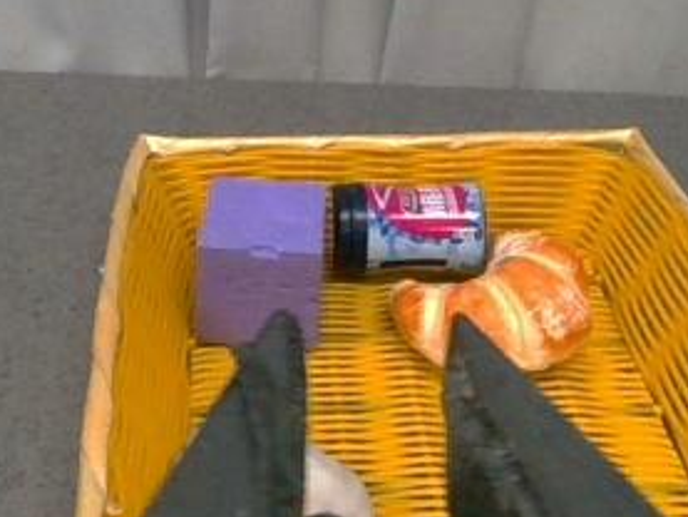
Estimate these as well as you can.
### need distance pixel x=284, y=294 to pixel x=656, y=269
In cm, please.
18.9

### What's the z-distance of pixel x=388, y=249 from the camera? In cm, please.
50.8

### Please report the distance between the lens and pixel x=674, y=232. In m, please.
0.506

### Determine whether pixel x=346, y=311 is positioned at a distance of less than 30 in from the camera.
Yes

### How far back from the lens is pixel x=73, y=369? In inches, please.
18.7

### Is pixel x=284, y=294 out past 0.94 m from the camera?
No

